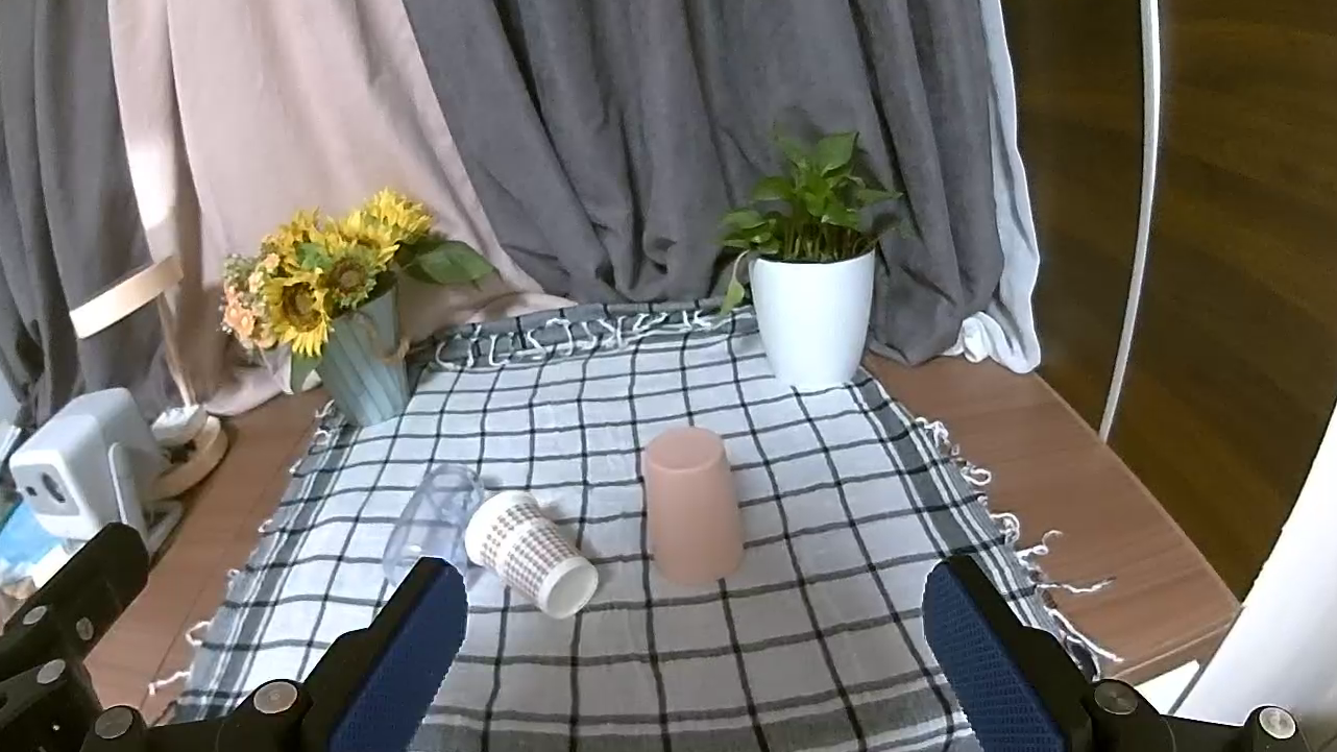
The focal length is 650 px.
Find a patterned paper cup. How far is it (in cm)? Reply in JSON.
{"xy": [513, 535], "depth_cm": 47.0}
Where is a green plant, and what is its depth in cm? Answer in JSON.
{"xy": [808, 215], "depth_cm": 65.3}
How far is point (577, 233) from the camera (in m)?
0.81
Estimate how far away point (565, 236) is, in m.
0.81
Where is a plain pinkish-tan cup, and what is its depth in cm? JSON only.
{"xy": [693, 511], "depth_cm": 46.2}
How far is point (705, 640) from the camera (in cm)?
43.8
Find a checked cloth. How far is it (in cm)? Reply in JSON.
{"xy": [779, 700], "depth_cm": 38.6}
